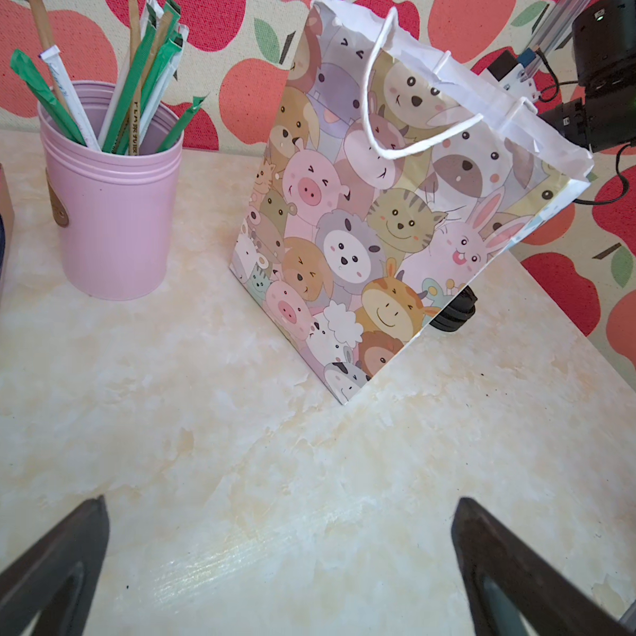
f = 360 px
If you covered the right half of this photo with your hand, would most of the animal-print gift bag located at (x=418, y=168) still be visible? no
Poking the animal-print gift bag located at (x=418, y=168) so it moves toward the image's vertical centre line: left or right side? right
